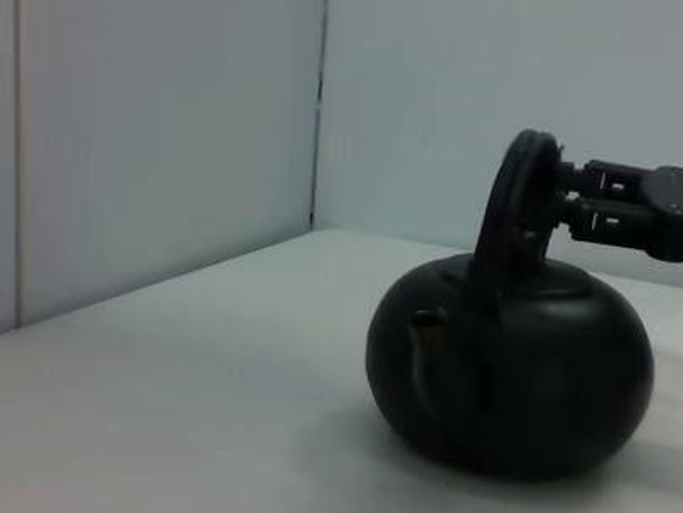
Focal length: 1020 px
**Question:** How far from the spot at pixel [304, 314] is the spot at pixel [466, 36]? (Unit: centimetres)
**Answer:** 33.1

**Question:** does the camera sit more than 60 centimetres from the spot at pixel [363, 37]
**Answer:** Yes

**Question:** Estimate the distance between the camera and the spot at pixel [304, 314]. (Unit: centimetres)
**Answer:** 70.7

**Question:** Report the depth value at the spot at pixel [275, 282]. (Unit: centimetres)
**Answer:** 78.6

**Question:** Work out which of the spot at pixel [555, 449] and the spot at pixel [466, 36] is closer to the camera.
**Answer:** spot at pixel [555, 449]

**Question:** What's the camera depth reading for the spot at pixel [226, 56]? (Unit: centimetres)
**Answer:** 80.5

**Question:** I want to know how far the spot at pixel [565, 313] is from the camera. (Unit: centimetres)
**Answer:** 46.1

